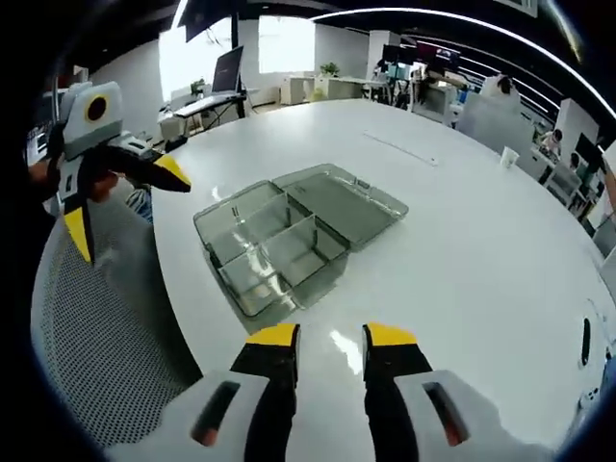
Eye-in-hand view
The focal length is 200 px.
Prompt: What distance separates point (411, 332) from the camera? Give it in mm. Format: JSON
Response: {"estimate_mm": 173}

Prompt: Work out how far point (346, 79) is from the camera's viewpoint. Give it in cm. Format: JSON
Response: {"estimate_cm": 316.1}

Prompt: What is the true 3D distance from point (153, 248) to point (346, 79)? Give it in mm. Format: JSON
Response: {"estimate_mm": 4296}

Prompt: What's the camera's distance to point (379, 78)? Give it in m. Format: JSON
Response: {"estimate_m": 3.283}

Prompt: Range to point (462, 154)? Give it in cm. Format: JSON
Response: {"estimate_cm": 52.9}

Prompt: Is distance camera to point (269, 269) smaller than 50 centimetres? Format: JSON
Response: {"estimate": true}

